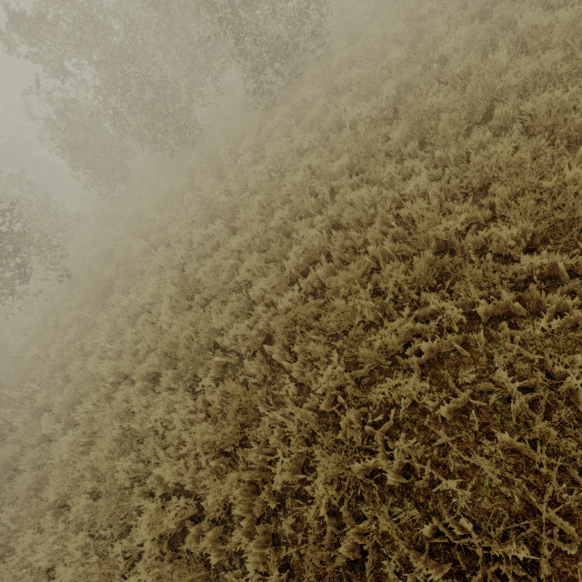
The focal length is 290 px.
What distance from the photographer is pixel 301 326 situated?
4566 millimetres

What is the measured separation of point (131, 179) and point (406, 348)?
16.7 metres

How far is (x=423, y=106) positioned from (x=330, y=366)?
16.8ft

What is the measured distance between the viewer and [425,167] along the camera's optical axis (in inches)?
202

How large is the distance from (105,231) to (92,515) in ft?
38.8

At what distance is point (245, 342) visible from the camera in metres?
4.95

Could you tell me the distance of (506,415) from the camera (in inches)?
117

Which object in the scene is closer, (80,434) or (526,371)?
(526,371)

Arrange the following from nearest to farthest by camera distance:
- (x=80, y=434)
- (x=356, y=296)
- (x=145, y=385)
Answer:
1. (x=356, y=296)
2. (x=145, y=385)
3. (x=80, y=434)

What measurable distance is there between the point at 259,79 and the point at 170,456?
10.5 meters

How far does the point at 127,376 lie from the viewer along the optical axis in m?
6.90

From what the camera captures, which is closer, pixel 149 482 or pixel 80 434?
pixel 149 482

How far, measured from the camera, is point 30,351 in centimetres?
943

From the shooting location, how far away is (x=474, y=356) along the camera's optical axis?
11.1 feet

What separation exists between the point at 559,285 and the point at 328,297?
9.51 feet

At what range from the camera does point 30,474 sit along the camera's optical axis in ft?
20.0

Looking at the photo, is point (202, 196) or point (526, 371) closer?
point (526, 371)

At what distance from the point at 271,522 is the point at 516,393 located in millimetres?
3173

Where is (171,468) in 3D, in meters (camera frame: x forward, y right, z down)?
(4.43, -1.82, 2.71)

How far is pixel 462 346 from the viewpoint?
350 cm

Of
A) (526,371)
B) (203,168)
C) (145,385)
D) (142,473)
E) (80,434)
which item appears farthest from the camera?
(203,168)

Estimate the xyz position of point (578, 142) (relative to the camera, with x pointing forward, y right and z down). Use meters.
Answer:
(4.04, 3.99, -2.06)

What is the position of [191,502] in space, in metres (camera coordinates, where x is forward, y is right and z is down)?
(4.06, -1.39, 2.95)
